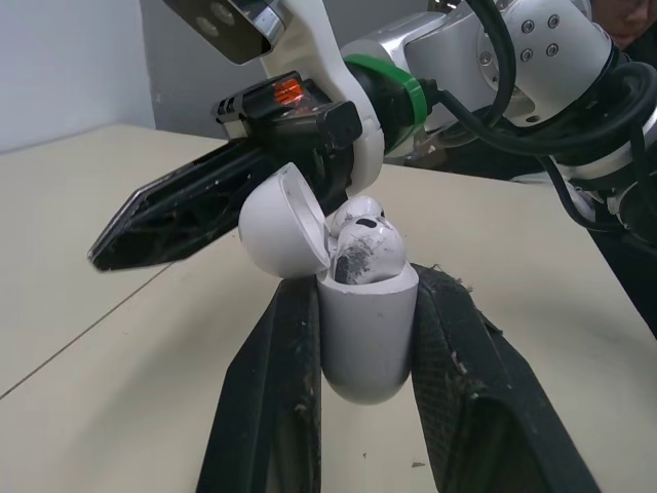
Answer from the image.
Roughly how far is the point at [144, 85] from the point at [568, 93] in the actual scene?
1: 19.5cm
2: 41.5cm
3: 88.3cm
4: 188.0cm
3: 88.3cm
Which one is more distant from the lens: the point at [520, 17] or the point at [634, 182]?
1: the point at [634, 182]
2: the point at [520, 17]
1: the point at [634, 182]
Can you tell me which is farther away, the point at [618, 166] or the point at [144, 85]?
1: the point at [618, 166]
2: the point at [144, 85]
2: the point at [144, 85]
Next: the point at [122, 393] or the point at [368, 274], which is closer to the camera?
1: the point at [122, 393]
2: the point at [368, 274]
2: the point at [368, 274]
What's the depth to the point at [568, 93]?
1: 97.0cm
2: 21.0cm
3: 208.6cm
4: 45.1cm
2: 21.0cm
The point at [368, 274] is how far from the point at [122, 393]?
1: 45.6cm
2: 31.9cm
3: 22.3cm
3: 22.3cm
Quick check: how far is the point at [618, 166] from the point at [634, 182]? Answer in cm.
1.4cm
